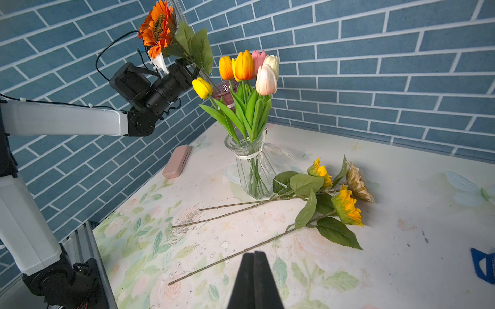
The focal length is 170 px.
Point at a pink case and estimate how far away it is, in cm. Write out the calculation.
Pixel: (176, 164)
Endpoints: (168, 178), (186, 145)
Span in pixels = √((186 - 168)² + (178 - 145)²) = 38 px
True span ≈ 15.6 cm
Depth = focal length × true span / span in pixels = 170 × 15.6 / 38 = 69.8 cm
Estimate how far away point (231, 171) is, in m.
0.613
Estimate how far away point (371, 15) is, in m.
0.370
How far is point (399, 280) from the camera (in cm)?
30.2
